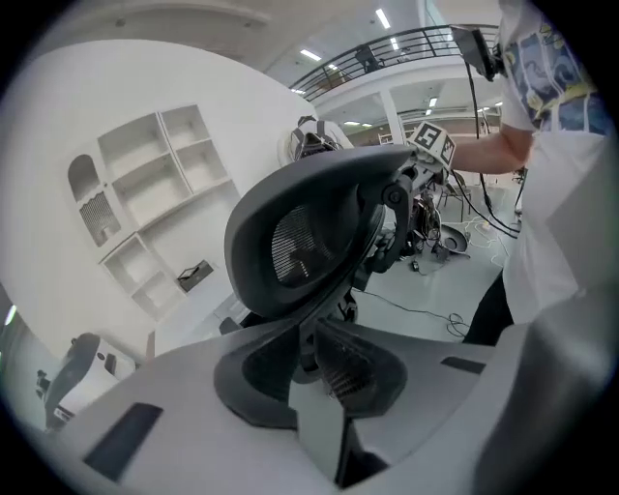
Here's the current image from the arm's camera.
Query: which is deeper the surface at (423, 188) or the surface at (194, 260)
Result: The surface at (194, 260) is deeper.
Query: depth check: the surface at (211, 132) vs the surface at (365, 127), which is farther
Result: The surface at (365, 127), I'd say.
Query: Which is the far one, the surface at (372, 315) or the surface at (408, 268)?
Result: The surface at (408, 268) is deeper.
Query: In this picture, how far from the camera is the surface at (184, 313)?
Result: It's 64.0 centimeters away.
